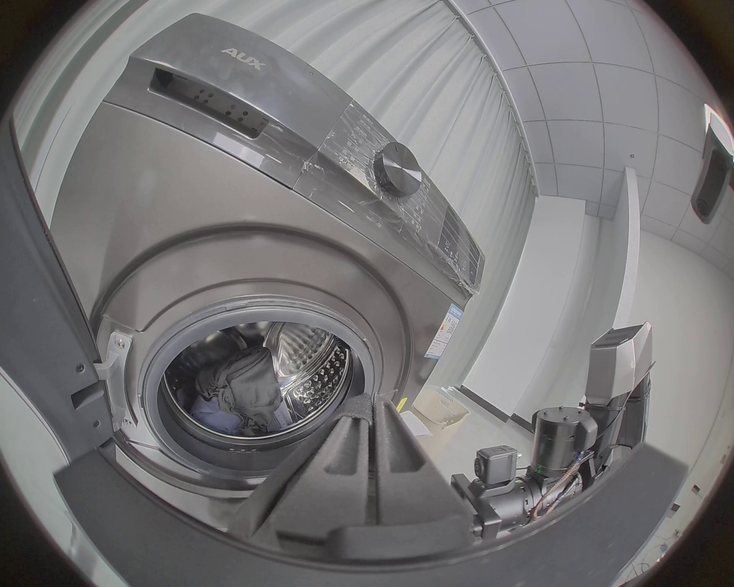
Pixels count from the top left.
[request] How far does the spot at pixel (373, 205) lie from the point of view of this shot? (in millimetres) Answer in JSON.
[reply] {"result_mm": 196}
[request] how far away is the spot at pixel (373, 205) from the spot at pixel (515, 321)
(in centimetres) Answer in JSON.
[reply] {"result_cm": 249.5}
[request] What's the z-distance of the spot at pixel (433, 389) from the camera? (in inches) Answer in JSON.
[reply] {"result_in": 39.4}
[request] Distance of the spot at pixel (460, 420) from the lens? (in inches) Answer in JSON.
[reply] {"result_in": 29.3}
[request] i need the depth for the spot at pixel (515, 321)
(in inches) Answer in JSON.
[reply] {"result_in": 77.2}
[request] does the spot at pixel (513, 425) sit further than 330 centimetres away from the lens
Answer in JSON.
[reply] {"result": false}
